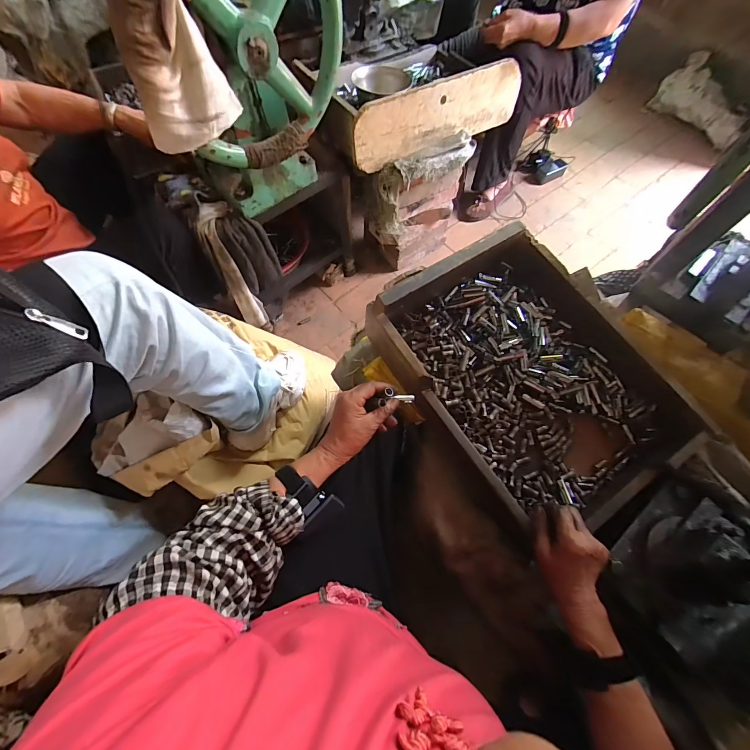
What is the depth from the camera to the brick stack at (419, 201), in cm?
106.9
